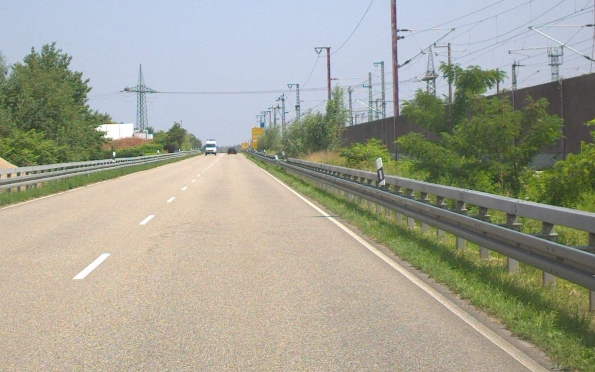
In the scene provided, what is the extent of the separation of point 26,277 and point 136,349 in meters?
6.06

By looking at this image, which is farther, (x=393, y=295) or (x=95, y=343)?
(x=393, y=295)

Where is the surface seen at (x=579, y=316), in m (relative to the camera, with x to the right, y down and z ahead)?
(2.39, 1.10, 12.53)

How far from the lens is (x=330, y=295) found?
48.9ft

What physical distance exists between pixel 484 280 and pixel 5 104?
2365 inches

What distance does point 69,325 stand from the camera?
1224 centimetres

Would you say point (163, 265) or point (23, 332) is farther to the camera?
point (163, 265)

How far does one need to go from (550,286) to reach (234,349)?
5.27 metres

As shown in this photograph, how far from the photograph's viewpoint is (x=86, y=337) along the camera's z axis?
11.5 metres

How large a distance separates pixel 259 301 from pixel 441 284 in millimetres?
2787

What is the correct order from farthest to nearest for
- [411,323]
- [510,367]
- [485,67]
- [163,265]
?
[485,67]
[163,265]
[411,323]
[510,367]

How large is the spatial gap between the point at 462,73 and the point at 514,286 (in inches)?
1132

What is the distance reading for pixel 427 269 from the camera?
1811 cm

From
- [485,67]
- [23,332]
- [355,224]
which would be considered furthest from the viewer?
[485,67]

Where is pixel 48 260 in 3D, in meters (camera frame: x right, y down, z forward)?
(-3.25, 0.97, 19.02)

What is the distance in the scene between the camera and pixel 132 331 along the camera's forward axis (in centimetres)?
1188

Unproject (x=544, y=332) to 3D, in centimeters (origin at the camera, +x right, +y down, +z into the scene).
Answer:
(196, 115, 1165)

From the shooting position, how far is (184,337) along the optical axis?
11.5 meters

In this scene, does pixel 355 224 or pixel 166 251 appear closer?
pixel 166 251

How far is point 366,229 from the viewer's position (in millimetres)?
26250

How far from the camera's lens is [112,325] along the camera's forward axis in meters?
12.3

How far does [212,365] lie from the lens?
1010 cm

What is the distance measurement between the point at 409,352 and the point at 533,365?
0.97 m
